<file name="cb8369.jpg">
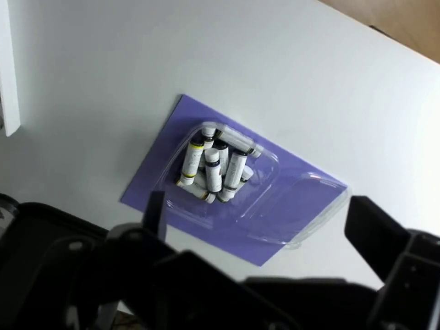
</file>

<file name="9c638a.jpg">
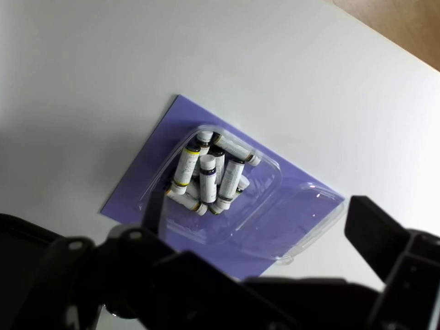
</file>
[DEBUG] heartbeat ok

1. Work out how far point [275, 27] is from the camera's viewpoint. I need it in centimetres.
Its depth is about 42.9 cm.
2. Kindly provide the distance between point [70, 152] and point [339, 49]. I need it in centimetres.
Just about 41.1 cm.
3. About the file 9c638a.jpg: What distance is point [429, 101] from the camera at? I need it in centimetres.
Roughly 49.7 cm from the viewpoint.
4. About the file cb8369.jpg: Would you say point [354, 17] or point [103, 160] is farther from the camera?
I think point [103, 160].
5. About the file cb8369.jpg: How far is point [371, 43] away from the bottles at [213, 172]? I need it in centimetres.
My estimate is 28.3 cm.
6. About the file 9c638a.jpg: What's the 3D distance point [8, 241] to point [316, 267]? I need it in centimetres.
My estimate is 56.7 cm.
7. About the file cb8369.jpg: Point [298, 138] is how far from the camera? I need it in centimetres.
About 54.9 cm from the camera.
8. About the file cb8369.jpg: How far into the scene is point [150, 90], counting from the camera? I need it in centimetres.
Depth: 50.9 cm.
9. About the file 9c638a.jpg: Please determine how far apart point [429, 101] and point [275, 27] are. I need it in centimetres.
The distance is about 24.9 cm.
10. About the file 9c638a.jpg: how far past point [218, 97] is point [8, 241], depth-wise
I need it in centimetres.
Approximately 8.6 cm.
